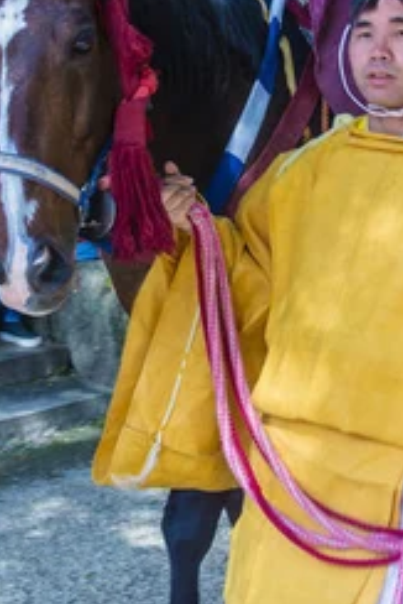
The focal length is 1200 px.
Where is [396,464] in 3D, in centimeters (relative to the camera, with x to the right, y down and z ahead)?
(33, 28, 206)

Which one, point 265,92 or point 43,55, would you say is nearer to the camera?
point 43,55

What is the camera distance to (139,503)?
4655mm

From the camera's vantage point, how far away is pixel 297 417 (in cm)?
211

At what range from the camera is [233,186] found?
101 inches

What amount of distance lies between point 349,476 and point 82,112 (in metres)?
0.78

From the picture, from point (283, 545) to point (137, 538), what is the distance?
2.21 m

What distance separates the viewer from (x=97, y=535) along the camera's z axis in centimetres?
431

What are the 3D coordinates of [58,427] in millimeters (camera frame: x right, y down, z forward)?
(-639, 554, 5348)

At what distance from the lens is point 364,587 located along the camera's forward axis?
2.06 meters

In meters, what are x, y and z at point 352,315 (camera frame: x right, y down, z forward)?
(0.26, 0.02, 2.05)

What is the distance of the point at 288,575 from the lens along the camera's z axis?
2.12m

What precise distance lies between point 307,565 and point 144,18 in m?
1.09

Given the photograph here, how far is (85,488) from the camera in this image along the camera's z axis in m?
4.77

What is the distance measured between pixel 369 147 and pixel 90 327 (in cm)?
366

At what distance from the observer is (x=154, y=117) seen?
8.00 ft

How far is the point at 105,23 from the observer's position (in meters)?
2.14

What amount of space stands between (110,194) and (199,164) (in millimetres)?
514

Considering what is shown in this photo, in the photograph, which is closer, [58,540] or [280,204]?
[280,204]

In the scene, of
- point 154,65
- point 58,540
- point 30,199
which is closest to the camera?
point 30,199

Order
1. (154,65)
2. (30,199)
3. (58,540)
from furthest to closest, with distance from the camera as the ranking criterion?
(58,540)
(154,65)
(30,199)

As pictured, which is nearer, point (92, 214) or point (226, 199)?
point (92, 214)

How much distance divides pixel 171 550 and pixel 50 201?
100 cm
